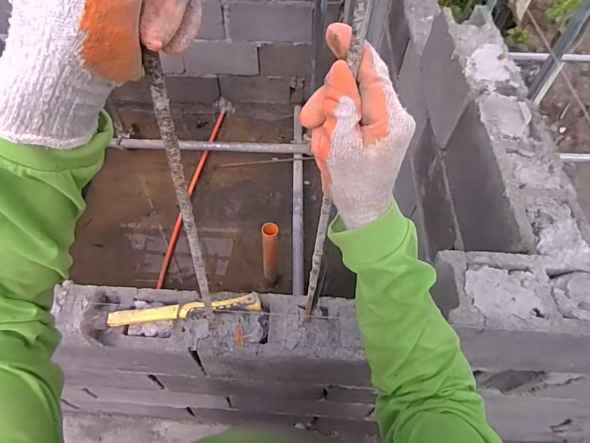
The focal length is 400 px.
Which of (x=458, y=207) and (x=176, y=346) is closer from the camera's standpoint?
(x=176, y=346)

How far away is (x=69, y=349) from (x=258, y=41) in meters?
1.674

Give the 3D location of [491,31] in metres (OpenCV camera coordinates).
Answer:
(0.478, -0.463, 0.993)

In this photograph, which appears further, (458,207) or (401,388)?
(458,207)

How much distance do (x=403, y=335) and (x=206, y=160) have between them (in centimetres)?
180.6

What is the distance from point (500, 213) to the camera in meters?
0.711

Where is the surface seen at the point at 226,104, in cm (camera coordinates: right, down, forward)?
(-39.2, -67.0, 224.3)

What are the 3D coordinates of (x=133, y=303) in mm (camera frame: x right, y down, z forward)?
(-324, 165, 774)

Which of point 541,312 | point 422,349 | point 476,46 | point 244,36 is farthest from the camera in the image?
point 244,36

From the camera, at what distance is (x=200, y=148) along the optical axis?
6.672 ft

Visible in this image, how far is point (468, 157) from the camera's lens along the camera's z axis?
2.788 ft

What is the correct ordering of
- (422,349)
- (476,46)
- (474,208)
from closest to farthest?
(422,349) < (474,208) < (476,46)

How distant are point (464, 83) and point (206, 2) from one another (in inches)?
53.52

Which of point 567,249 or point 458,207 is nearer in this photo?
point 567,249

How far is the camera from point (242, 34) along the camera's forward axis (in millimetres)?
1914

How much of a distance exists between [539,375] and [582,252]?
25.4 cm

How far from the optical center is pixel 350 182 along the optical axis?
13.12 inches

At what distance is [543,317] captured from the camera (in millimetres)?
573

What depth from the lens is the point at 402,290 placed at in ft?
1.240

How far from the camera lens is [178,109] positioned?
223.3 centimetres

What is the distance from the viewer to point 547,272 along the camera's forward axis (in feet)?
2.027

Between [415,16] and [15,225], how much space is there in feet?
4.739

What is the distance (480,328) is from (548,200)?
283 millimetres
